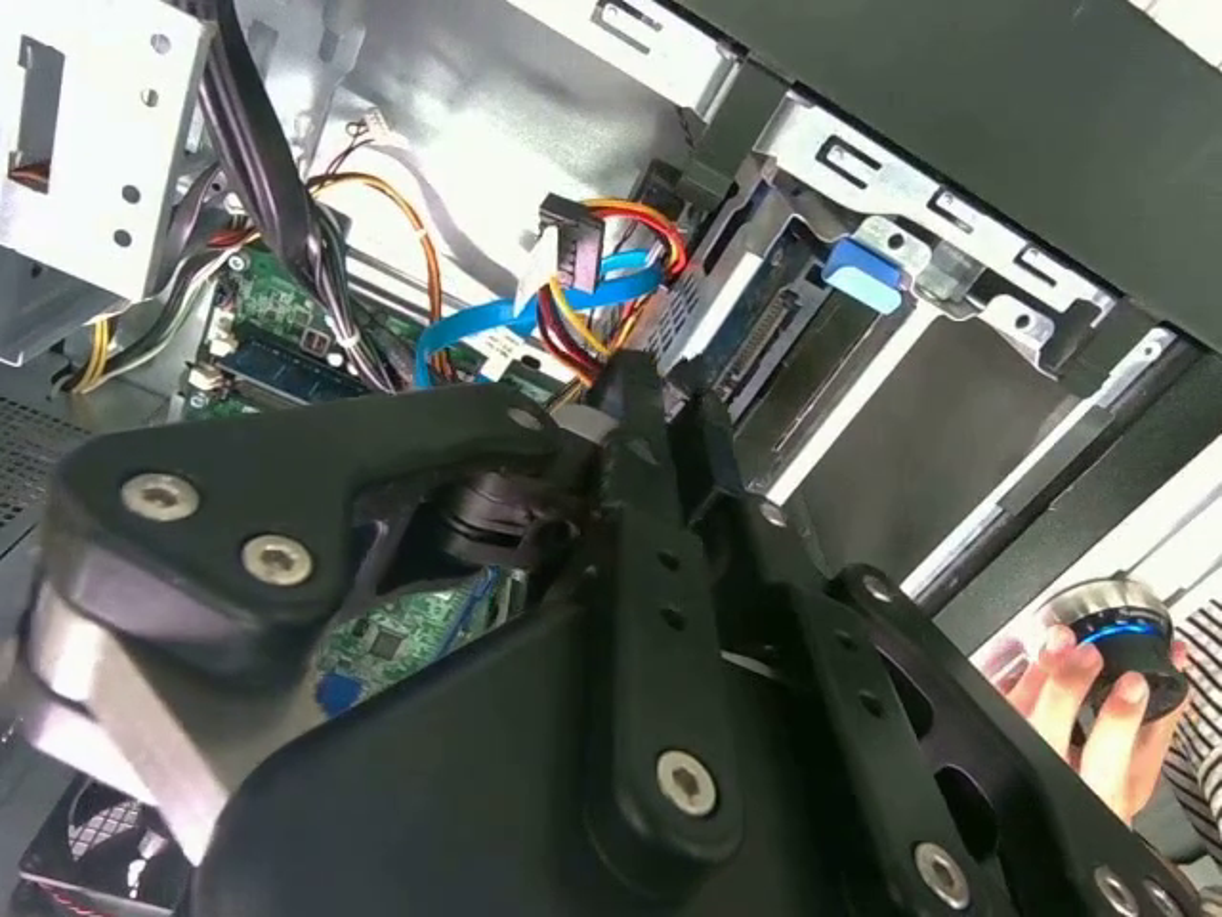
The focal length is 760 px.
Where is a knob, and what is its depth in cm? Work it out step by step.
Position in the image: (1121, 640)
Endpoints: (1088, 581), (1160, 720)
Size in pixels = sqrt((1160 - 1088)^2 + (720 - 581)^2) = 157 px
Physical size: about 7.9 cm
Depth = focal length * physical size / size in pixels = 760 * 7.9 / 157 = 38.2 cm
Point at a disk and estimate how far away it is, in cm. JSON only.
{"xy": [863, 272], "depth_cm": 15.6}
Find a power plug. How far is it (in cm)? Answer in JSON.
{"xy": [575, 228], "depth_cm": 17.4}
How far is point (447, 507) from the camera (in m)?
0.105
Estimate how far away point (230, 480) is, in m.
0.074
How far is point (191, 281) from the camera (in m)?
0.309
